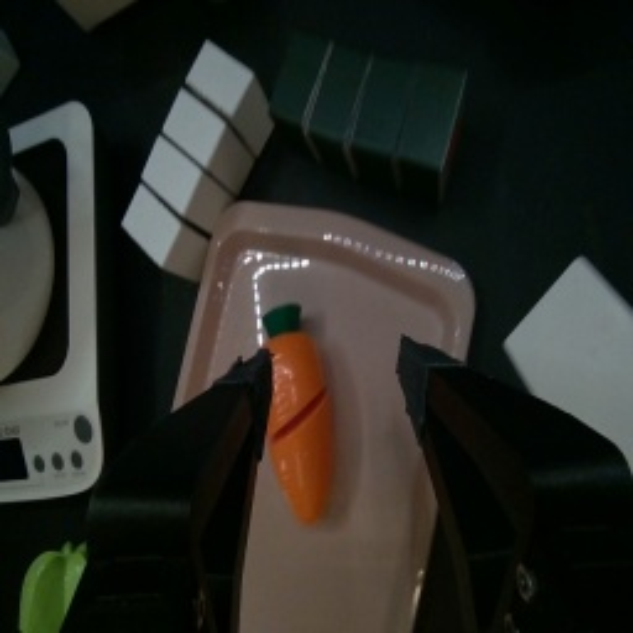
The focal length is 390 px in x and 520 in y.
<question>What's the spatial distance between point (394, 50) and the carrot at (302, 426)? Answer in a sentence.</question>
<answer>The 3D distance between point (394, 50) and the carrot at (302, 426) comes to 17.5 cm.</answer>
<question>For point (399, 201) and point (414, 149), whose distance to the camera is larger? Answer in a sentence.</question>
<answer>Of point (399, 201) and point (414, 149), the more distant from the viewpoint is point (399, 201).</answer>
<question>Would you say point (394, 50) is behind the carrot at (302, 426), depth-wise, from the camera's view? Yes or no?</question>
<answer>Yes</answer>
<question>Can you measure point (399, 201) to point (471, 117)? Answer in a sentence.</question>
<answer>The estimated distance from point (471, 117) to point (399, 201) is 5.2 cm.</answer>
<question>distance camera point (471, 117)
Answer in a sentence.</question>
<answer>The z-distance from the camera to point (471, 117) is 21.6 cm.</answer>
